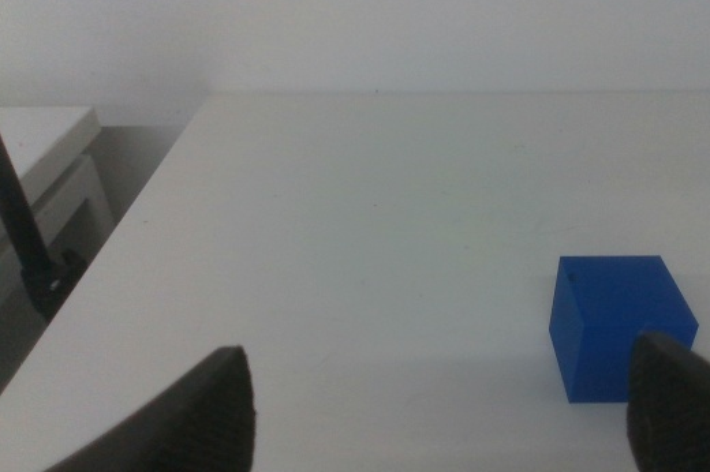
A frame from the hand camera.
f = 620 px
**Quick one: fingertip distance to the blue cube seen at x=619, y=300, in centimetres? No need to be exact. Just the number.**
18

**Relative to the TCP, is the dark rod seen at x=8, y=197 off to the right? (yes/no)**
no

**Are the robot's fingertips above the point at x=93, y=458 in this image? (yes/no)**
yes

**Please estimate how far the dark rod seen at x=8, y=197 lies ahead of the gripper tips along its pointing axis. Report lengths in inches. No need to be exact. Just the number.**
12

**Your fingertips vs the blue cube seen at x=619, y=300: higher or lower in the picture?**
lower

